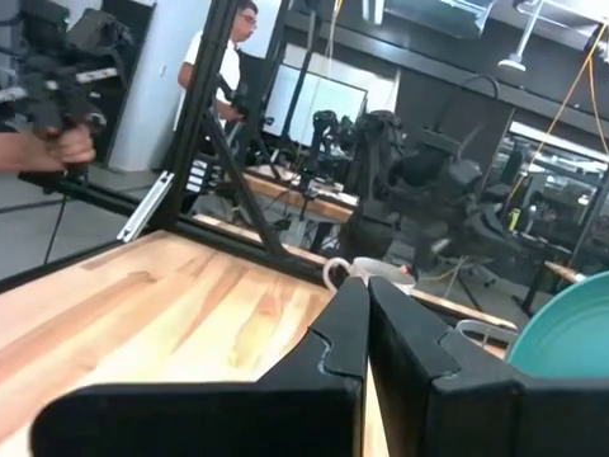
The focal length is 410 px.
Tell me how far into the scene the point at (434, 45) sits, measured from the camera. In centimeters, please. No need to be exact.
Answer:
362cm
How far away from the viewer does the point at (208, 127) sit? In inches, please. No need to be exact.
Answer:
29in
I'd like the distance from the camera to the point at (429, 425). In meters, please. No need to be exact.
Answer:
0.06m
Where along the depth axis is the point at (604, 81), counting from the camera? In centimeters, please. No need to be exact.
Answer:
351cm
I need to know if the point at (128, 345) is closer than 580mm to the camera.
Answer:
Yes
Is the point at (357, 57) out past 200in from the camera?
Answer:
No
